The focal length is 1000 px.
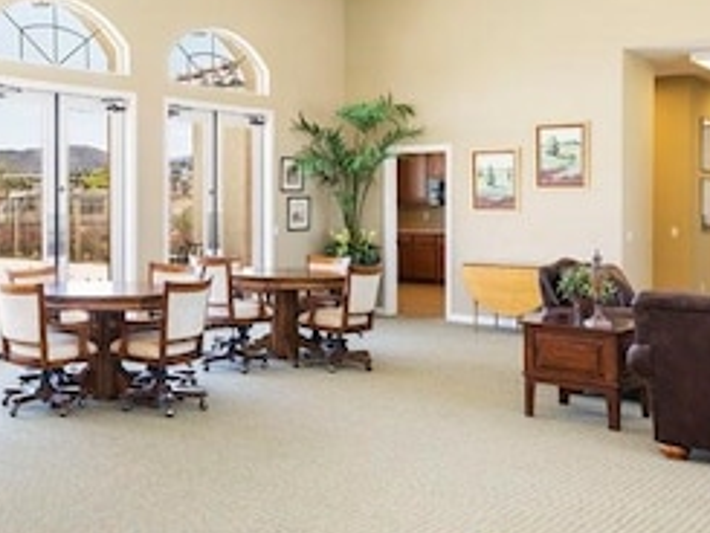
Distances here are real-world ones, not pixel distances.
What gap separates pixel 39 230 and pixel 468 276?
5.18 metres

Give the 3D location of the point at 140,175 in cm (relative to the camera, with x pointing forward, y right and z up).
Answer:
(984, -216, 92)

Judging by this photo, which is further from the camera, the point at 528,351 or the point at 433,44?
the point at 433,44

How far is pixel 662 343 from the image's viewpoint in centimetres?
587

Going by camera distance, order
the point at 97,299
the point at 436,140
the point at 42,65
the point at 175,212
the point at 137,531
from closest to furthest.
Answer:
1. the point at 137,531
2. the point at 97,299
3. the point at 42,65
4. the point at 175,212
5. the point at 436,140

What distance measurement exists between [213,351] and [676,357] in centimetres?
428

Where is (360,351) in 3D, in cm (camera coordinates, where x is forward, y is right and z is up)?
(911, 1, -76)

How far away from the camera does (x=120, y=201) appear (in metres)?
9.81

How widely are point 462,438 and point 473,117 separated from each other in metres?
6.66

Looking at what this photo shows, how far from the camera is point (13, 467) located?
16.6 ft

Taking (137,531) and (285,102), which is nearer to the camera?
(137,531)

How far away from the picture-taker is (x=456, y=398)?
7.59m

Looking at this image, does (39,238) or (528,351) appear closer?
(528,351)

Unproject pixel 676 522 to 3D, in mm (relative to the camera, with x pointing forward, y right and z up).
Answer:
(4842, 1371, -1132)

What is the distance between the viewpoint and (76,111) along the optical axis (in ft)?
30.5

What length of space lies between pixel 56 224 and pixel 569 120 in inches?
231

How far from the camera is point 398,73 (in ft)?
41.9

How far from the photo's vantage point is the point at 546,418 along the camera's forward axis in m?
6.99

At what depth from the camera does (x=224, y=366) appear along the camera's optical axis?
8.58 metres

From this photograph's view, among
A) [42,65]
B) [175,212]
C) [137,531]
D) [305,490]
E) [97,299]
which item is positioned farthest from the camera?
[175,212]

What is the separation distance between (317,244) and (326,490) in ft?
25.5

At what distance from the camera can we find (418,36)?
41.4ft

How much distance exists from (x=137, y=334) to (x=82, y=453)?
1473 mm
